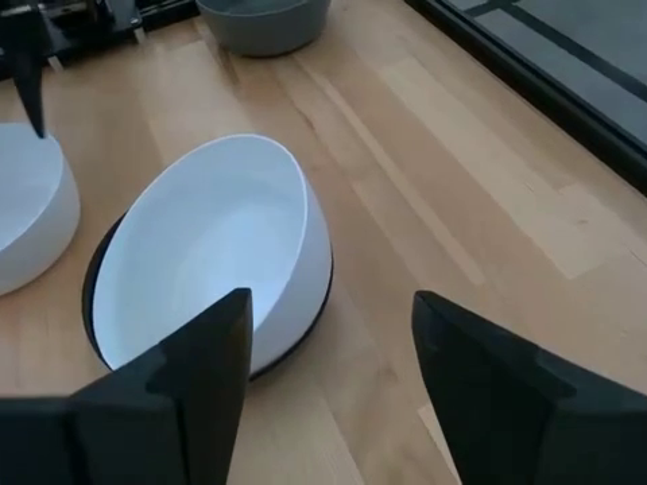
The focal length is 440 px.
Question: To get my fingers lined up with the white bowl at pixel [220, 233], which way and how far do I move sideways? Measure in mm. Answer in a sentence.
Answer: The left/right gap between the gripper fingers and the white bowl at pixel [220, 233] measures 65 mm left.

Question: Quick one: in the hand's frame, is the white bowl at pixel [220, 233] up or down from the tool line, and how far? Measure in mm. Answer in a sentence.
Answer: The gripper's vertical error to the white bowl at pixel [220, 233], expressed in its own frame, is 44 mm down.

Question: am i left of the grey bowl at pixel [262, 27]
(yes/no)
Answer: no

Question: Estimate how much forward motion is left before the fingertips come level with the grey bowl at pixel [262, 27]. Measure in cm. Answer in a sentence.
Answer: To be level with the grey bowl at pixel [262, 27], the gripper must still advance 40.5 cm.

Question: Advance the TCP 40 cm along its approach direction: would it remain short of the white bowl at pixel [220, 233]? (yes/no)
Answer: no

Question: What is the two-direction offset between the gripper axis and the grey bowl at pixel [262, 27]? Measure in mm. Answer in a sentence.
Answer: The alignment correction needed for the grey bowl at pixel [262, 27] in the gripper's own frame is 50 mm left and 108 mm up.

